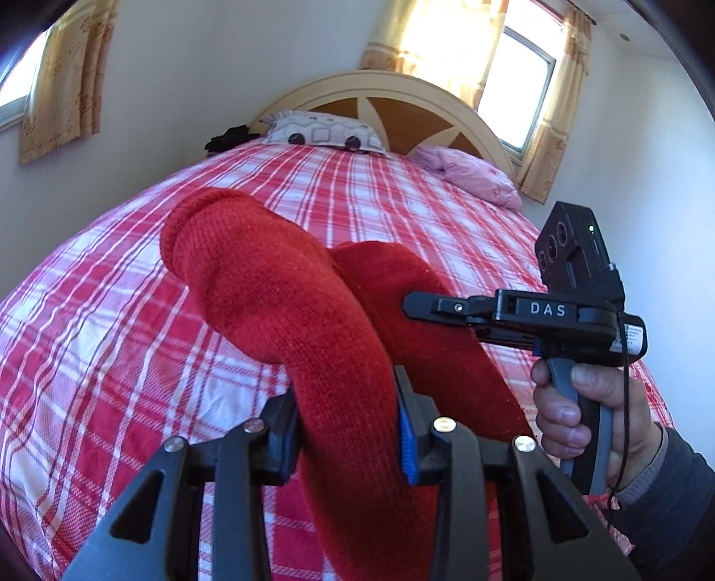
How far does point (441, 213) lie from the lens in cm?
70.8

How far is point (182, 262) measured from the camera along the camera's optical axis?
109 millimetres

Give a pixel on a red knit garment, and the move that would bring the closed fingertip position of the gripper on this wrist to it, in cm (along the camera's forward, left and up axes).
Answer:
(285, 304), offset (-4.3, 2.1, 3.5)

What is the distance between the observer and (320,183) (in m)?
0.647

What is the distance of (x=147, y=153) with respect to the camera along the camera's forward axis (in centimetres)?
102.5

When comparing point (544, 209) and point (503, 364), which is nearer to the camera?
point (503, 364)

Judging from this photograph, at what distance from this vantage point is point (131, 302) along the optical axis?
0.215 meters

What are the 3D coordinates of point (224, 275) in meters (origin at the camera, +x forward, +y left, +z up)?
(0.097, 0.048, 0.011)

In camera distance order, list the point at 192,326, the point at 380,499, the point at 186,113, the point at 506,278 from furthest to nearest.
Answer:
the point at 186,113 > the point at 506,278 > the point at 192,326 > the point at 380,499

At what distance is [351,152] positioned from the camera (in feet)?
3.787

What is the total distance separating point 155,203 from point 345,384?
501mm

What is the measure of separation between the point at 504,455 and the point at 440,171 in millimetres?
1388

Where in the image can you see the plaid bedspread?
(111, 357)

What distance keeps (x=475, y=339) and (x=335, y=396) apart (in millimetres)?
114

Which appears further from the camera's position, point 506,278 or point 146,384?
point 506,278

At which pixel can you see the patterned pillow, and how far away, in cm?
(322, 132), 104.2 cm

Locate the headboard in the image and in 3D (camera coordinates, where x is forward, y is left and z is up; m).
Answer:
(402, 96), at (1.253, -0.315, 1.234)

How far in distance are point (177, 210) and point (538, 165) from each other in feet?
6.782

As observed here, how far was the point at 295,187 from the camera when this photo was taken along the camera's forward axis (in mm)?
570

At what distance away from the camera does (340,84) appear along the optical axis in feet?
4.026

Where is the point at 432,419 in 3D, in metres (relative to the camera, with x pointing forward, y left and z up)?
(0.081, -0.027, -0.038)
